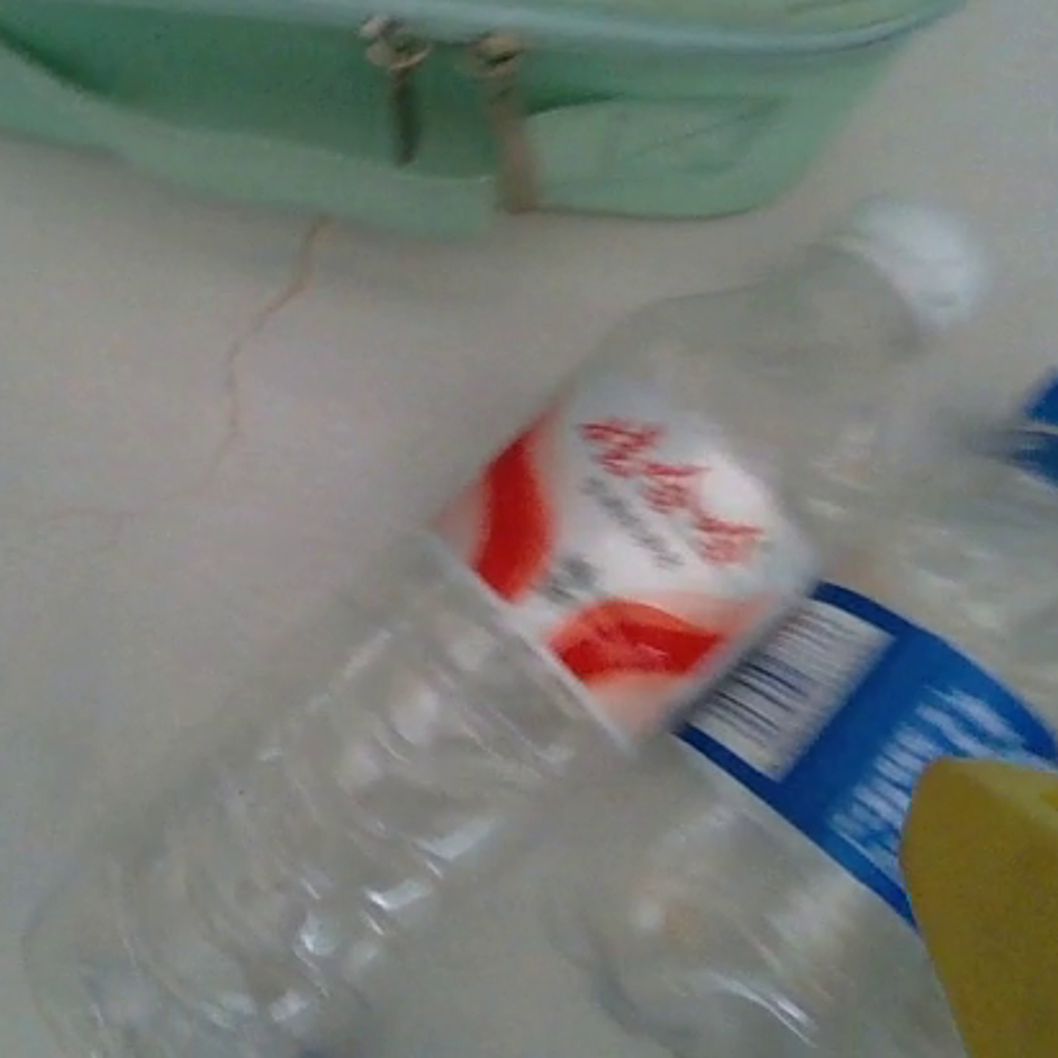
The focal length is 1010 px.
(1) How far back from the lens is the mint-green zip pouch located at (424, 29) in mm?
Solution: 172 mm.
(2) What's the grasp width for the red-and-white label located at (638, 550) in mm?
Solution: 55 mm.
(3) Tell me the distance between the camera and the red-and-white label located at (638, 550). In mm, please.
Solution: 175 mm.
